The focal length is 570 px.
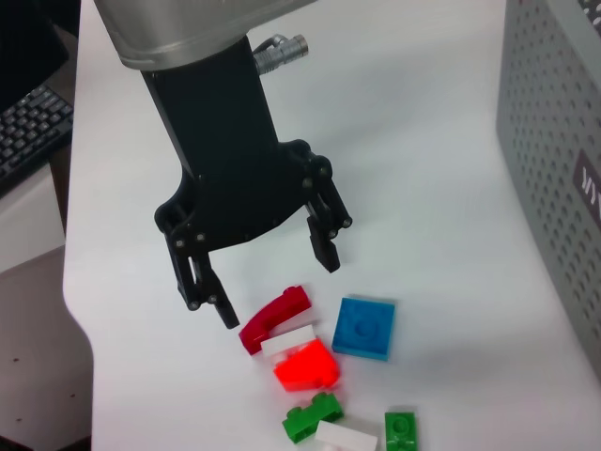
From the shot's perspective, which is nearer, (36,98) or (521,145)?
(521,145)

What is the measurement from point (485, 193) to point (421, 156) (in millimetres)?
51

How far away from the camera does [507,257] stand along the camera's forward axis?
33.9 cm

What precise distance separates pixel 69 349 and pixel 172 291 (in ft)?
1.75

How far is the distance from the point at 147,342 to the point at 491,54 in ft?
1.05

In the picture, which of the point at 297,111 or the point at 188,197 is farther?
the point at 297,111

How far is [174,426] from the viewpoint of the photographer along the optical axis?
0.33 metres

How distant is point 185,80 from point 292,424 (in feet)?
0.60

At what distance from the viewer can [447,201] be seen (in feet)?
1.21

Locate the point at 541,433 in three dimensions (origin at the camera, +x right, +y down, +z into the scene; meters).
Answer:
(0.117, 0.102, 0.286)

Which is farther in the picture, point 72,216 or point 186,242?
point 72,216

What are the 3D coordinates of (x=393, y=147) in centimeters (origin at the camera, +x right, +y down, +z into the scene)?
(6.2, -5.7, 40.0)

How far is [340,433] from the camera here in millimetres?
292

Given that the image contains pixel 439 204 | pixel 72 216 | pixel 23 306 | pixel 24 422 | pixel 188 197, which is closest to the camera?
pixel 188 197

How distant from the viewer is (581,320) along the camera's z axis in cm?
28.5

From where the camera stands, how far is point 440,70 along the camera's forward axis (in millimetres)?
430

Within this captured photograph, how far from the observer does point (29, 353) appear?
80.3 cm

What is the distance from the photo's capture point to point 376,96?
43.0 cm

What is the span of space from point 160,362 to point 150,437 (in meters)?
0.04

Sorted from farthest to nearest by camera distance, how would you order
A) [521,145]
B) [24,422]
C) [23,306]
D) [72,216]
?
[24,422], [23,306], [72,216], [521,145]

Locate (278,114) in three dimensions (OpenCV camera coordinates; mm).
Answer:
(-21, -88, 440)

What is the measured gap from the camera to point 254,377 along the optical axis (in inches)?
13.03
